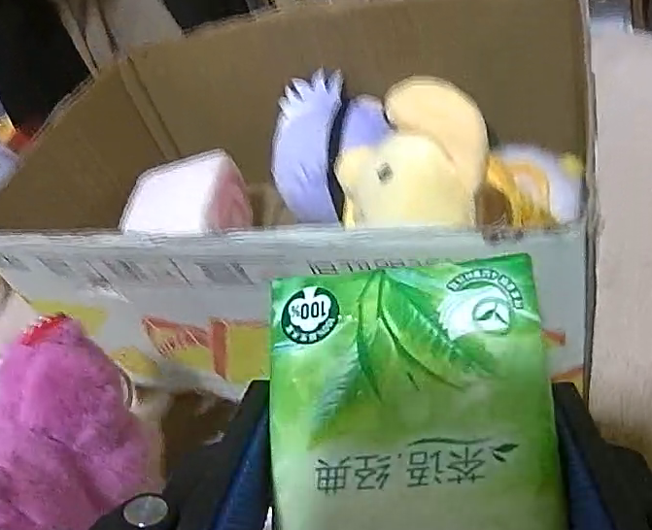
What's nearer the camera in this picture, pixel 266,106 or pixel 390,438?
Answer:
pixel 390,438
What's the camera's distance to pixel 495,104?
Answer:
26.0 cm
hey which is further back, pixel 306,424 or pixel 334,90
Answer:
pixel 334,90
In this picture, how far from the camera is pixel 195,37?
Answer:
28.5 cm
